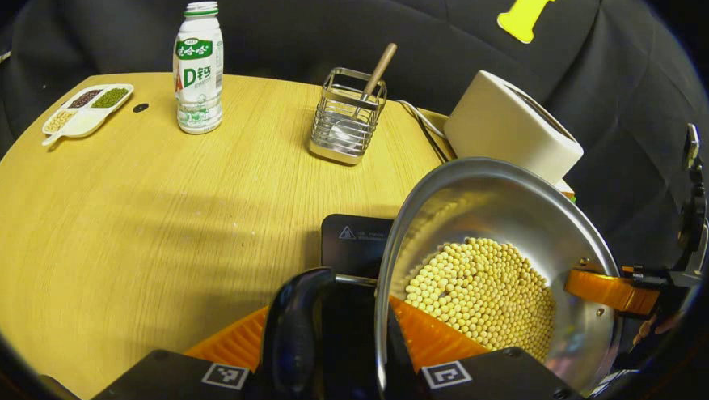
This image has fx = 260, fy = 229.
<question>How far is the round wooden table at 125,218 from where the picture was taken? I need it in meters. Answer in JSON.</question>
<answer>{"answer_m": 0.188}</answer>
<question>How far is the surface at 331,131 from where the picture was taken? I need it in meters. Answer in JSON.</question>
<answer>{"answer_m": 0.308}</answer>
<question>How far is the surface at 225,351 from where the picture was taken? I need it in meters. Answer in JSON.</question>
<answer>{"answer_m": 0.074}</answer>
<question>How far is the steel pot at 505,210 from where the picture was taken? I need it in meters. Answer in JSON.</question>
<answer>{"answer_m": 0.228}</answer>
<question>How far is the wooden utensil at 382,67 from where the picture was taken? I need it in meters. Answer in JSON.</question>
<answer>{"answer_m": 0.314}</answer>
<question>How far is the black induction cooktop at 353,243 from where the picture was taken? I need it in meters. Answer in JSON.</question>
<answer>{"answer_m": 0.194}</answer>
